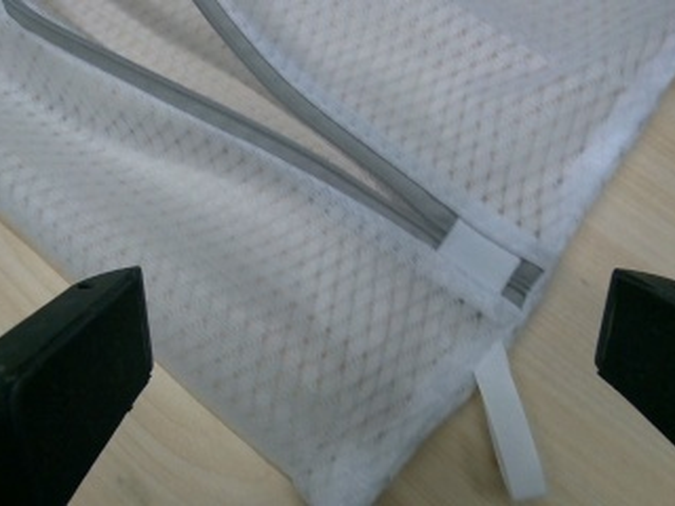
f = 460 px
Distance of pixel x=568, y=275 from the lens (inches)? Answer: 6.0
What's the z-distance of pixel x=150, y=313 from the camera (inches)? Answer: 5.8
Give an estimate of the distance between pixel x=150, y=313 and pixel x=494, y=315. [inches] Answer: 4.3
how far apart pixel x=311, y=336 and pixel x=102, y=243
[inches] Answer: 3.1
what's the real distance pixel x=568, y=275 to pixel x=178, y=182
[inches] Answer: 5.4
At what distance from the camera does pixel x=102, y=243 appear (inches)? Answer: 6.1
